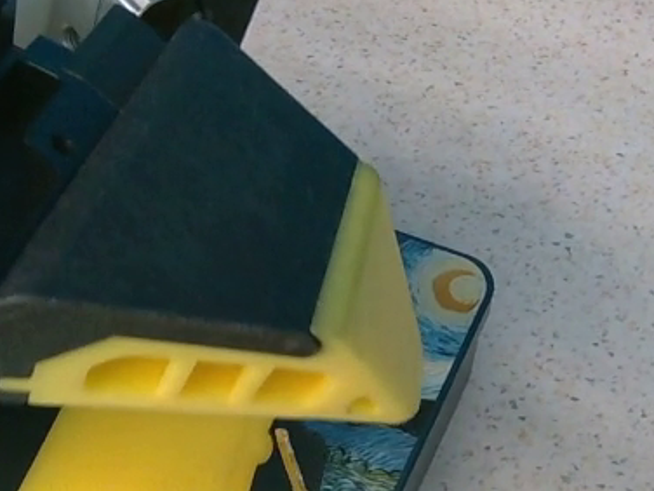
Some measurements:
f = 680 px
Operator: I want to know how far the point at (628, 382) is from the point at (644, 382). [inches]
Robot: 0.3 in
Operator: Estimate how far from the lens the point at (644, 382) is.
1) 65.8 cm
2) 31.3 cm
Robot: 2
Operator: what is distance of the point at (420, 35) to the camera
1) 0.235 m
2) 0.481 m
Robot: 2
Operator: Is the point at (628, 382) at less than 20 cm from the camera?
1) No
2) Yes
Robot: 1
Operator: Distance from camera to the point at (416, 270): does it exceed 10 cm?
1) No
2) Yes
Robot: 2
